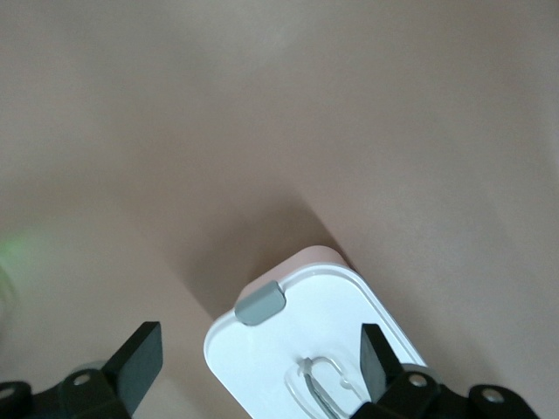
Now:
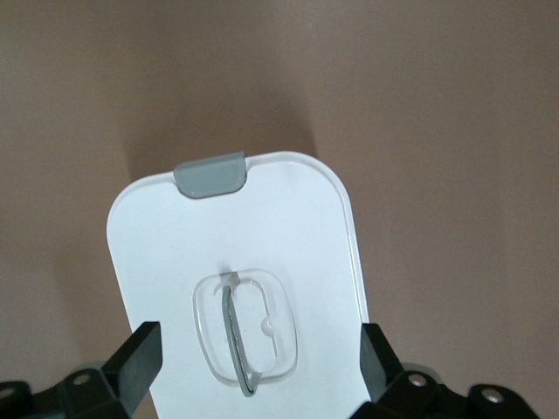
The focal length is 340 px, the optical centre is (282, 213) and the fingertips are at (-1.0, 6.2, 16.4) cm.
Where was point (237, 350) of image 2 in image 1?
[331, 410]
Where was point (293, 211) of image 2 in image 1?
[328, 306]
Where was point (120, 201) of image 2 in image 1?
[209, 344]
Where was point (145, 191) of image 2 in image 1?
[222, 332]
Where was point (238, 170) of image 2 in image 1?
[277, 297]
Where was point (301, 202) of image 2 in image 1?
[331, 299]
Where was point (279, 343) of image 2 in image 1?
[359, 389]
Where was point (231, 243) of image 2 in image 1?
[295, 342]
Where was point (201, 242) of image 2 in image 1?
[274, 348]
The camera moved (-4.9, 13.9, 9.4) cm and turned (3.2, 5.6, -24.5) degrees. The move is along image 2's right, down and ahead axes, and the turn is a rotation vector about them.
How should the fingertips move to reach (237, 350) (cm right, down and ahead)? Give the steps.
Match in image 1: (331, 410)
Lens distortion: small
Without the rotation = (331, 410) rotated by (-3.2, -5.6, 24.5) degrees = (206, 432)
Parallax in y = 432 − 350 = 82 px
Pixels from centre = 432 − 213 = 219 px
Depth = (focal length × move down − pixels from centre × move ahead) / parallax = (340 × 13.9 − 219 × 9.4) / 82 = (4726 − 2058.6) / 82 = 2667.4 / 82 = 32.5 cm
Right of the camera ≈ -4.3 cm
Down from the camera ≈ 13.3 cm
Offset = (right, down, depth) − fingertips = (-4.3, 13.3, 32.5) − (-1.0, 6.2, 16.4) = (-3.3, 7.1, 16.1) cm
Between the fingers? no
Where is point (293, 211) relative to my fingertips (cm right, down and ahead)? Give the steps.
Match in image 1: (328, 306)
Lens distortion: small
Without the rotation = (328, 306) rotated by (-3.2, -5.6, 24.5) degrees = (249, 330)
Parallax in y = 330 − 211 = 119 px
Pixels from centre = 330 − 213 = 117 px
Depth = (focal length × move down − pixels from centre × move ahead) / parallax = (340 × 13.9 − 117 × 9.4) / 119 = (4726 − 1099.8) / 119 = 3626.2 / 119 = 30.5 cm
Right of the camera = (x − centre x) × depth / focal length = (293 − 282) × 30.5 / 340 = 1.0 cm
Down from the camera = (y − centre y) × depth / focal length = (211 − 213) × 30.5 / 340 = -0.2 cm
Offset = (right, down, depth) − fingertips = (1.0, -0.2, 30.5) − (-1.0, 6.2, 16.4) = (2.0, -6.4, 14.1) cm
Between the fingers? no
